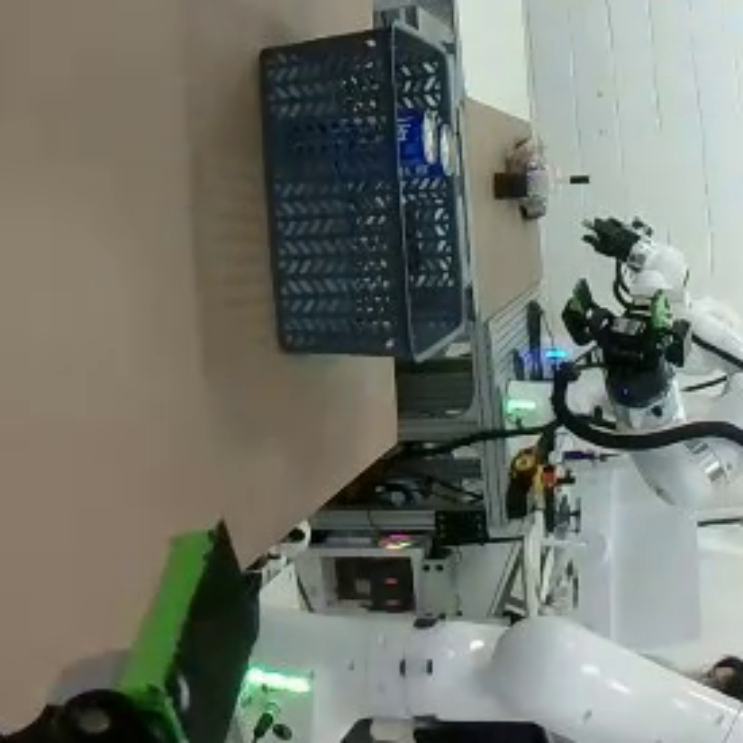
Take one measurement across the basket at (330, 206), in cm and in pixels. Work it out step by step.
Actual size: about 28.4 cm
Opposite edges: (352, 33), (374, 354)
Size in pixels = sqrt((374 - 352)^2 + (354 - 33)^2) = 322 px
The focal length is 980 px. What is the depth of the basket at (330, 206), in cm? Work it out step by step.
Distance from the camera = focal length * actual size / size in pixels = 980 * 28.4 / 322 = 86.4 cm
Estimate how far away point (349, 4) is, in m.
1.131
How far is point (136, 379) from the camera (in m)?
0.625
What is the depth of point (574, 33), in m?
4.225
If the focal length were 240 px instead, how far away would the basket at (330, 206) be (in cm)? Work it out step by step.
Distance from the camera = focal length * actual size / size in pixels = 240 * 28.4 / 322 = 21.2 cm
